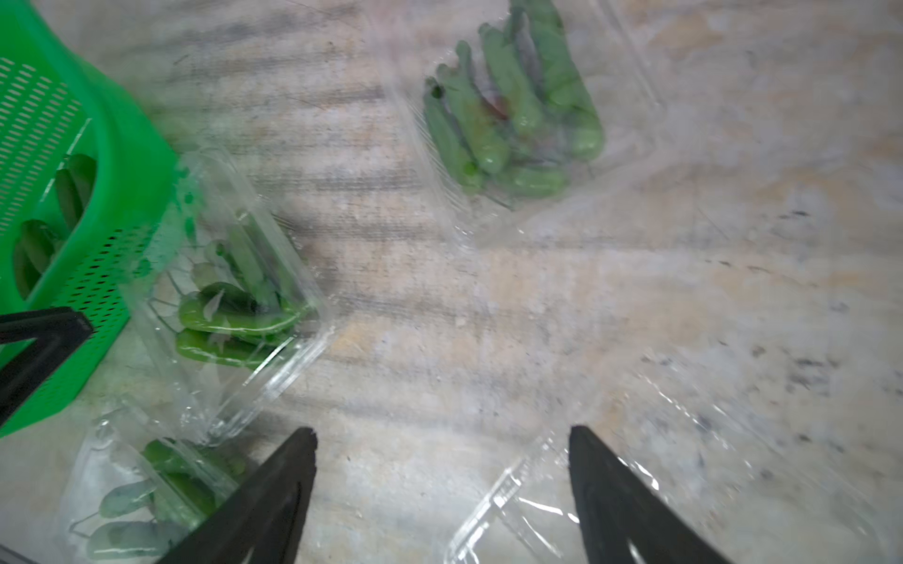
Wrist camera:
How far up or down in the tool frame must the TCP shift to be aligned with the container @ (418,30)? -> 13.8 cm up
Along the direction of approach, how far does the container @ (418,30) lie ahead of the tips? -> 26.0 cm
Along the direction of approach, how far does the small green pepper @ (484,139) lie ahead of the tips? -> 15.5 cm
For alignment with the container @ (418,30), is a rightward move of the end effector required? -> nope
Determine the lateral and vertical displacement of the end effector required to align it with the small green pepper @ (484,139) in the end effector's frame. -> 2.6 cm to the right, 6.7 cm up
